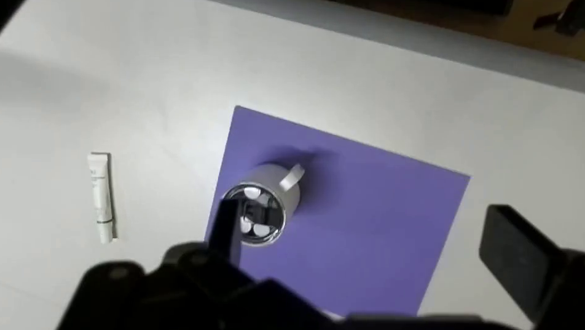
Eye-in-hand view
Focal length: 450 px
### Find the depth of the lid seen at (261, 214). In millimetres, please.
553 mm or so.

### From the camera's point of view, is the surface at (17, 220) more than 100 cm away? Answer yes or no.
no

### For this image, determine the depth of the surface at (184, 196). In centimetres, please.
I'd estimate 67.6 cm.

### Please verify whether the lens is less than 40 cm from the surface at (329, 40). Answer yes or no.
no

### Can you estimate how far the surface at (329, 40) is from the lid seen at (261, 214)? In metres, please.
Approximately 0.237 m.

